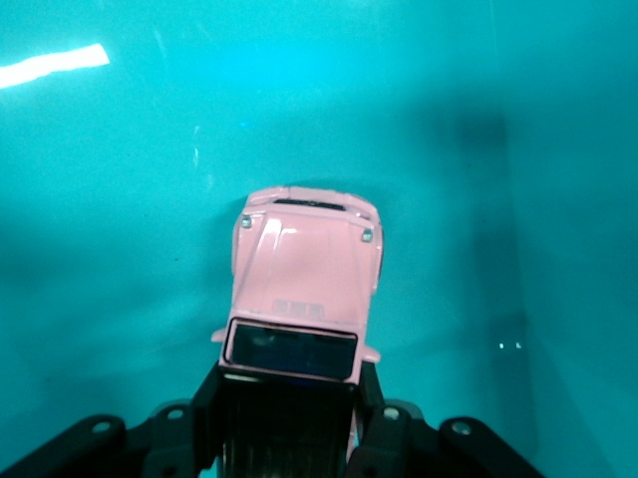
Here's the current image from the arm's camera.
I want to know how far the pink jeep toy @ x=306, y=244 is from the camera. The camera is 5.4 in from the pink jeep toy @ x=306, y=244.
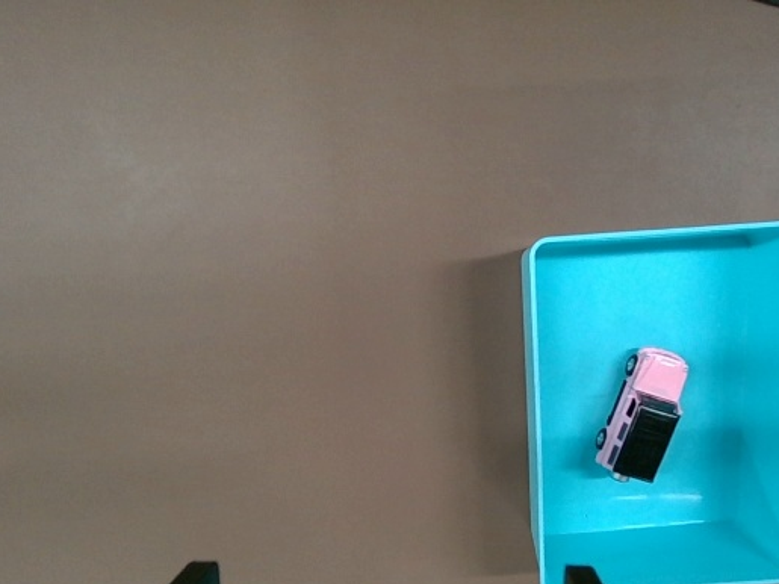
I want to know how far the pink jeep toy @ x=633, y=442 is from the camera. The camera is 21.4 in from the pink jeep toy @ x=633, y=442.
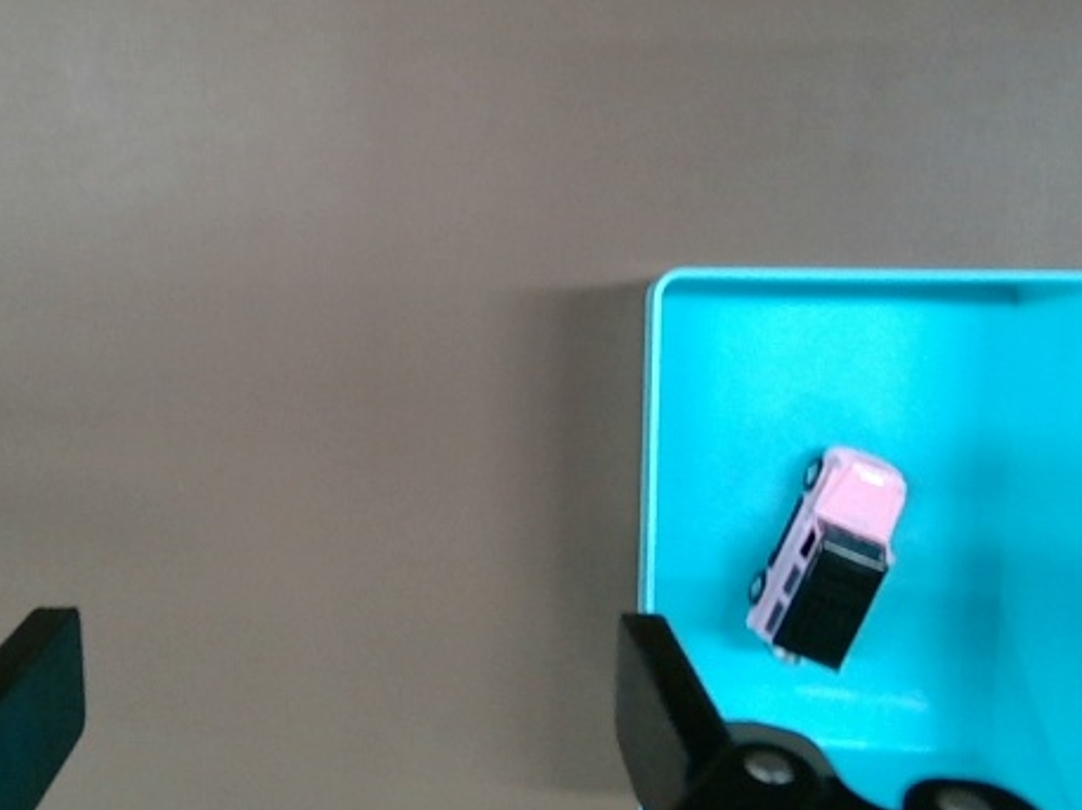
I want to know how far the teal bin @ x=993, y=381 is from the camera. The camera is 21.8 in from the teal bin @ x=993, y=381.
